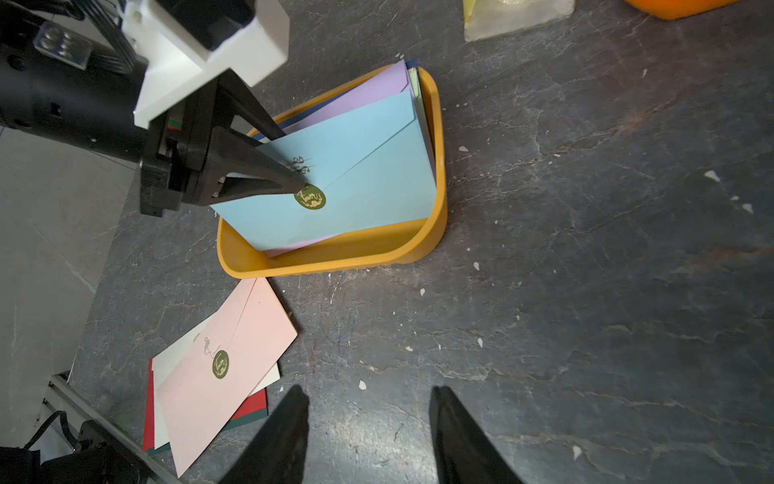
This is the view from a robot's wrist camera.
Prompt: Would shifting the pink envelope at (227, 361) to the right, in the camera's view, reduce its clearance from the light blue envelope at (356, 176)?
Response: Yes.

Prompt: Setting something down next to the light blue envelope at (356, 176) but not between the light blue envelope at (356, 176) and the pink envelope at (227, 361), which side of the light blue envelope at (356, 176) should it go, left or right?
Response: Right.

